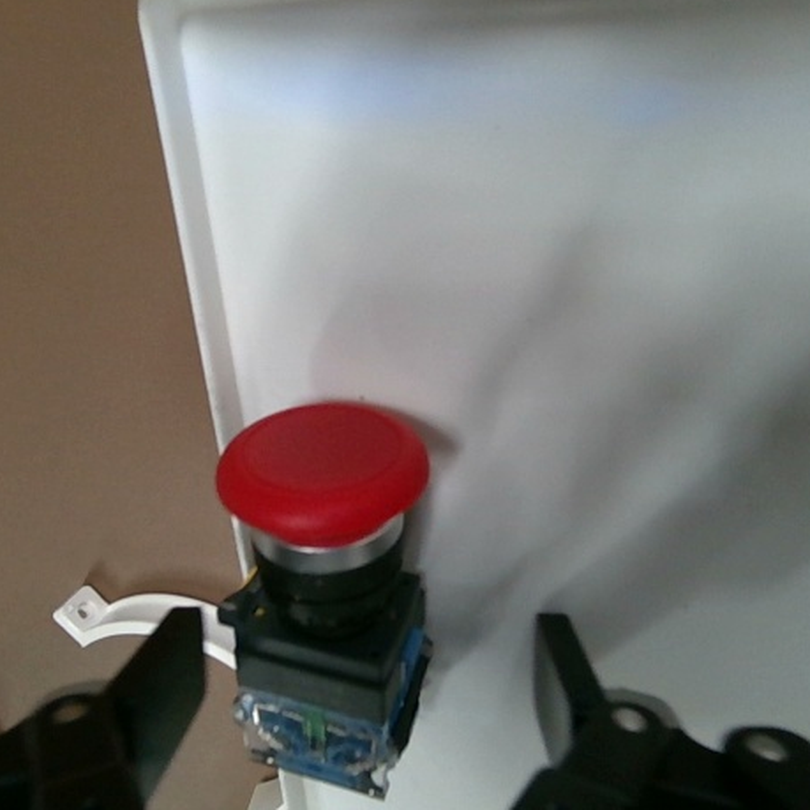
Q: Which piece, left or right, would the red-capped button seen at (316,475) land in if the picture were sliced top to bottom at a point between the red-capped button seen at (316,475) and the white curved strip?
A: right
Q: If I tell you to grab whichever is farther right in the image, which do you take, the white curved strip or the red-capped button seen at (316,475)?
A: the red-capped button
Q: Suppose a leash fixed at the camera lets a toy go as far as the red-capped button seen at (316,475) at most. Could the toy get to the white curved strip?
A: no
Q: Does the white curved strip fail to be farther from the lens than the red-capped button seen at (316,475)?
A: no
